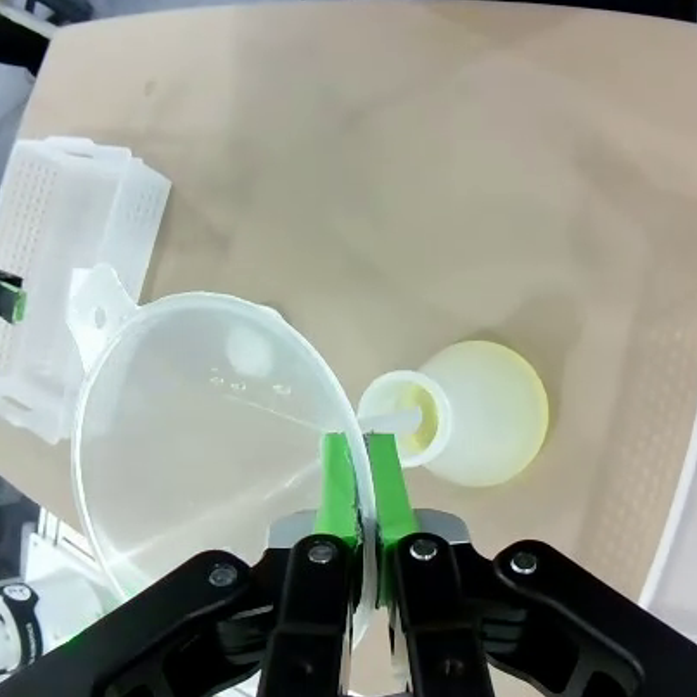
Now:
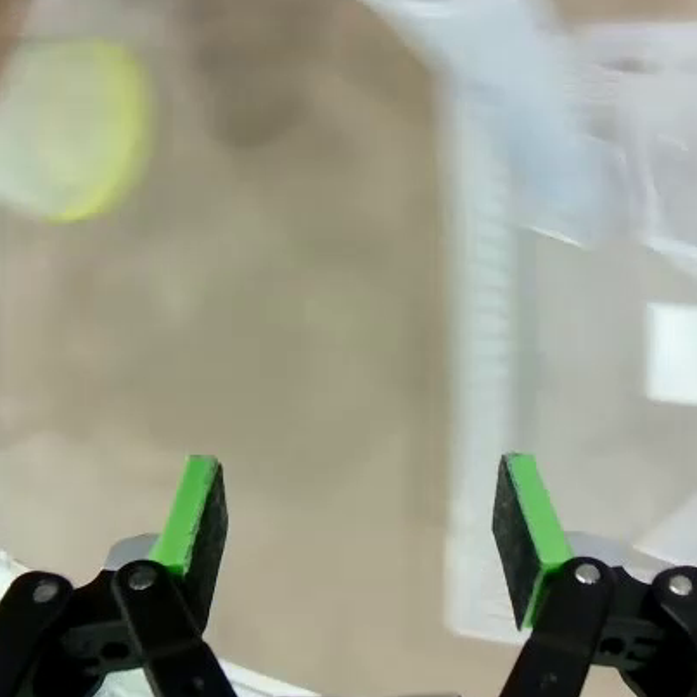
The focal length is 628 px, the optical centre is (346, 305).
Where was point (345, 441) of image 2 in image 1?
[527, 510]
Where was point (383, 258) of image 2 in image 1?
[600, 362]
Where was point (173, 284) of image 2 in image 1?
[384, 335]
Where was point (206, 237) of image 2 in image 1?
[430, 301]
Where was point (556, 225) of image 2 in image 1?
out of view
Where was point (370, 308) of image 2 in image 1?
[580, 402]
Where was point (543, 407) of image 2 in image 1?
out of view
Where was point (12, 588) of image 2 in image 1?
on the gripper
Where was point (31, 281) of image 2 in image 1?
[209, 289]
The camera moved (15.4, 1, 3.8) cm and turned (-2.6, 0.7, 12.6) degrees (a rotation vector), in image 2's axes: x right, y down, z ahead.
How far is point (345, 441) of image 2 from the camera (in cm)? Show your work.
Same point in image 1: (527, 510)
Lens distortion: too large to triangulate
Depth ≈ 39.5 cm
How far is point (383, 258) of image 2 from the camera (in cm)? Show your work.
Same point in image 1: (600, 362)
Lens distortion: too large to triangulate
Depth ≈ 38.2 cm
